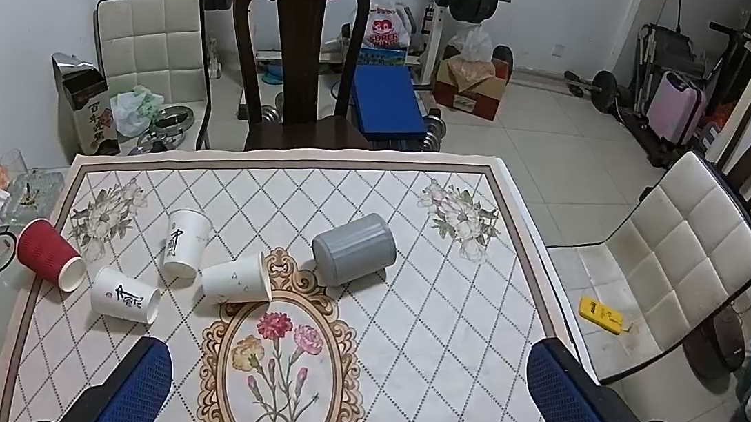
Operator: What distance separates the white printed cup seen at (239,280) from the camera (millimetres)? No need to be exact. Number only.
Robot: 560
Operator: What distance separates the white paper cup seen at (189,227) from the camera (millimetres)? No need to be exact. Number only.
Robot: 607
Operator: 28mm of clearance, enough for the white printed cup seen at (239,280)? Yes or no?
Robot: No.
